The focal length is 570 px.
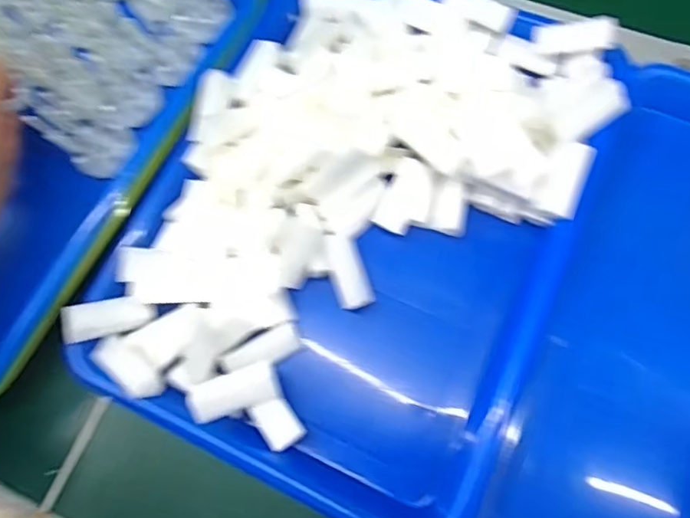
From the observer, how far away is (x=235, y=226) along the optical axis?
1.126ft

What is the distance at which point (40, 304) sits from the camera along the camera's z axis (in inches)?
13.42

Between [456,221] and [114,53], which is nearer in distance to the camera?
[456,221]

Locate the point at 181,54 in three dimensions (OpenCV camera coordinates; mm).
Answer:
(-111, -141, 383)

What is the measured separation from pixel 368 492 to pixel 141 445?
0.144 metres

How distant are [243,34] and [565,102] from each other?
0.217 metres

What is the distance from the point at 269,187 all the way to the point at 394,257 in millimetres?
88

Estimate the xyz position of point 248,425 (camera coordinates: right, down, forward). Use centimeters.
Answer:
(-5.3, 9.2, 32.3)

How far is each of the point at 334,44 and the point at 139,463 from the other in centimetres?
29.5

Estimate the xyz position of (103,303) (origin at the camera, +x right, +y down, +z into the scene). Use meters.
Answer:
(-0.141, 0.025, 0.338)

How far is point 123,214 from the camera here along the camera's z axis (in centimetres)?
36.1

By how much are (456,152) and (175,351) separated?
20.1 centimetres

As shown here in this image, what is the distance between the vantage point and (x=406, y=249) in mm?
353

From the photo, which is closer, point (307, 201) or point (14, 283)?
point (307, 201)

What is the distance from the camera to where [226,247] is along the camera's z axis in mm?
345

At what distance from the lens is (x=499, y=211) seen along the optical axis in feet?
1.136

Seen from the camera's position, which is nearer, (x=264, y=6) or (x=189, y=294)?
(x=189, y=294)

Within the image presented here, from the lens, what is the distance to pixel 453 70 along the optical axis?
0.359 metres

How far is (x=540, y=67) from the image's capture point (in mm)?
369

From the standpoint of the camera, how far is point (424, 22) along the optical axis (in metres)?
0.379

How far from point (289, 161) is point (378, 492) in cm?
19.8
